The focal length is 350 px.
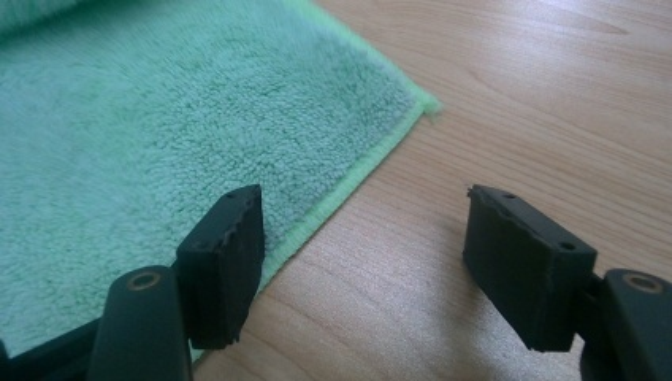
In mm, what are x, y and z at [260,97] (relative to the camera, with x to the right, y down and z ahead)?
(-25, -32, 117)

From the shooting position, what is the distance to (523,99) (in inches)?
5.24

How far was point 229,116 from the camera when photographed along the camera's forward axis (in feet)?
0.37

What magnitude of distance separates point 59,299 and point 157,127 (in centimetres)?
5.4

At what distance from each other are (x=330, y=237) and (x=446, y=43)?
10.0 cm

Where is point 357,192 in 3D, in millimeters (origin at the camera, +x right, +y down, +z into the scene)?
(7, 0, 110)

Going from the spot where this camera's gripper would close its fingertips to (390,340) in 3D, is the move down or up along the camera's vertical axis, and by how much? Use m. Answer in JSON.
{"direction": "down", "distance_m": 0.033}

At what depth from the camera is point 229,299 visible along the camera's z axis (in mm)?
67

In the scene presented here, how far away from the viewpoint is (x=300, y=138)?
0.11 metres

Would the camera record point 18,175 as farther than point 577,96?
No

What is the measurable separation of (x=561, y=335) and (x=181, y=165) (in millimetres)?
103

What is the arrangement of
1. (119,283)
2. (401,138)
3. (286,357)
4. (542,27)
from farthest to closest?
(542,27) → (401,138) → (286,357) → (119,283)

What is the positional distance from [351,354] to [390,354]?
1.1 centimetres

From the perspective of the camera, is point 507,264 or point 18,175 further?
point 18,175

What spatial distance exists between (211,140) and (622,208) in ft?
0.44

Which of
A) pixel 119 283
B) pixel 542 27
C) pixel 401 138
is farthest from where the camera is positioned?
pixel 542 27

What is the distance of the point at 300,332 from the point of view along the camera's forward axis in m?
0.10

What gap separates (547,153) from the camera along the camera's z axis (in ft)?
0.40

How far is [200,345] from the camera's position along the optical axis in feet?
0.22

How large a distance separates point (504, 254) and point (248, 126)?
0.08 metres

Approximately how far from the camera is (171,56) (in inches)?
5.05

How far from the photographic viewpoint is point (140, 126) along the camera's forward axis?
109 millimetres

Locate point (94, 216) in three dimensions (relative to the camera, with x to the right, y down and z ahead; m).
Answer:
(-0.067, 0.007, 0.095)

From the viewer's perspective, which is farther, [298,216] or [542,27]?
[542,27]

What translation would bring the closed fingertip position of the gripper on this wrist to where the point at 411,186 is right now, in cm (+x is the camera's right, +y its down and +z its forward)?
(1.7, -1.0, 0.4)

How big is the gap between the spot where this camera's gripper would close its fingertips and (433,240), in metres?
0.02

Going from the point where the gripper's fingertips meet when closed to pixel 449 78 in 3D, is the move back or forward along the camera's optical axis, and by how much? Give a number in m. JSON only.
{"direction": "forward", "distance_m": 0.026}
